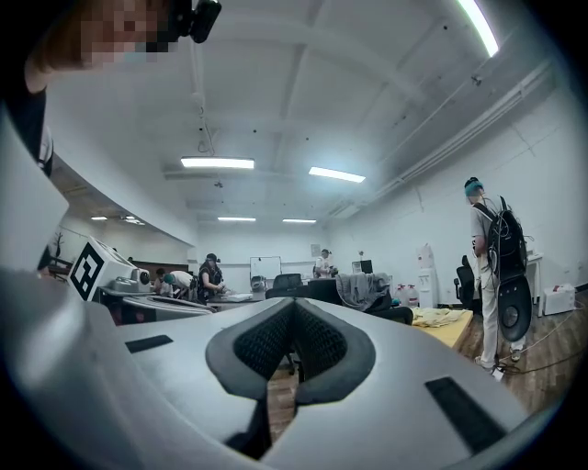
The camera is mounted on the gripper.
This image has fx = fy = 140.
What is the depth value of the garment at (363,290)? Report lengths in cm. 38.4
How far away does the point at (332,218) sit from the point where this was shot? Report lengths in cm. 522.5
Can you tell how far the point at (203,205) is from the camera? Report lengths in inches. 176.7
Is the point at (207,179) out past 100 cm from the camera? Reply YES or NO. YES.
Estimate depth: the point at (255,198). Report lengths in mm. 4511
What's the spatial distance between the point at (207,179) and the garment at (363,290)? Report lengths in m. 4.308
